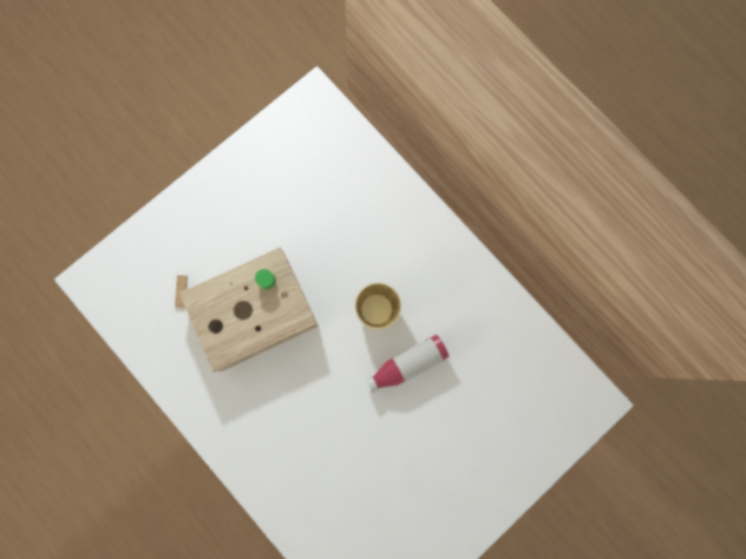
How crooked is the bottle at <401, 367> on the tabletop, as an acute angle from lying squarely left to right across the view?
Approximately 29°
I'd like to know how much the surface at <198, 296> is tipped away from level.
Approximately 0°
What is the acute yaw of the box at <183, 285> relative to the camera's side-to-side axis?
Approximately 89°
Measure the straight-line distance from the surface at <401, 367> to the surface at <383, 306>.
Approximately 13.0cm
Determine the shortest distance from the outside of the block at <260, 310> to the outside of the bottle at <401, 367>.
Approximately 13.3cm
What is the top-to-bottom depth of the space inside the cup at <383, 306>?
Approximately 7.2cm
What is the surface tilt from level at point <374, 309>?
Approximately 0°
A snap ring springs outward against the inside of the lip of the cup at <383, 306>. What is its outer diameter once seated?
Approximately 8.0cm
